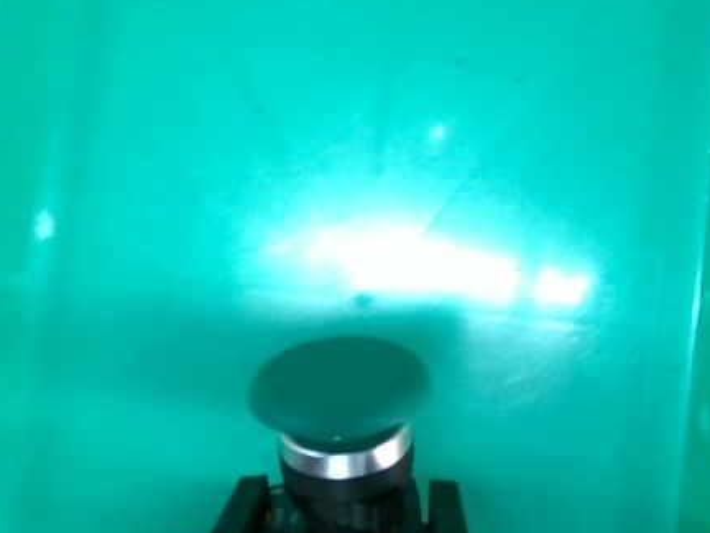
Prompt: Hey, which is nearer the camera, the green tray at (110, 137) or the green-capped button at (341, 384)? Tell me briefly.
Response: That's the green-capped button.

Prompt: Measure the straight-line distance from pixel (101, 453) to the green-capped button at (341, 384). Round it. Tell me briefly.
Response: Just about 4 in.

Prompt: What's the range from the camera to pixel (411, 486)? Round it. Tell me briefly.
Response: 6 in from the camera.

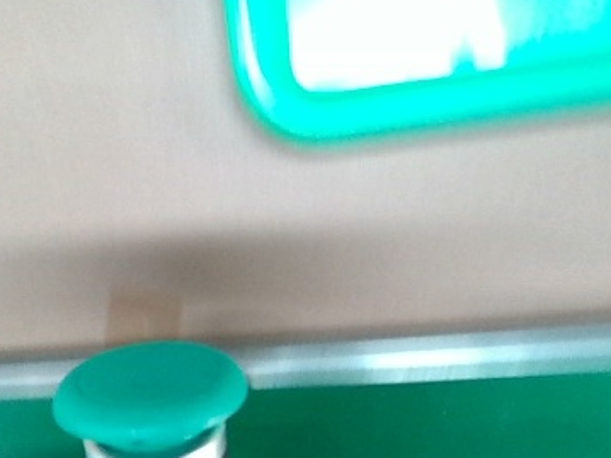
Prompt: Hey, which is nearer the camera, the green button at (148, 394) or pixel (468, 172)? Tell me briefly.
Response: That's the green button at (148, 394).

Prompt: Measure the straight-line distance from pixel (227, 43) to the green button at (148, 394). Round it. Tell me briefly.
Response: Just about 6 in.

Prompt: What's the range from the camera to pixel (596, 211)? Round it. Tell me briefly.
Response: 10 in from the camera.

